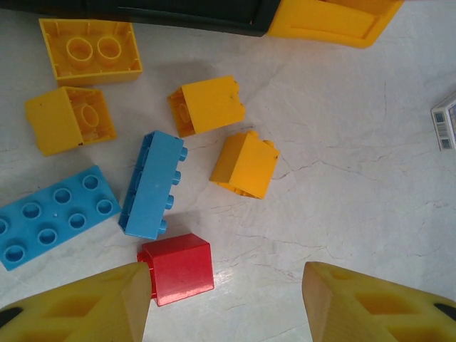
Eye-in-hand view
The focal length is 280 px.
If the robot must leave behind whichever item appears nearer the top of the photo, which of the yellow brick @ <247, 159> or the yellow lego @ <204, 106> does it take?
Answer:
The yellow brick.
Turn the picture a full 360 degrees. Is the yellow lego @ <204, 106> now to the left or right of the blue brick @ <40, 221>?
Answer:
Right.
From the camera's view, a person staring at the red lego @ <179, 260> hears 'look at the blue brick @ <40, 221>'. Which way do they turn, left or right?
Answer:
Left.
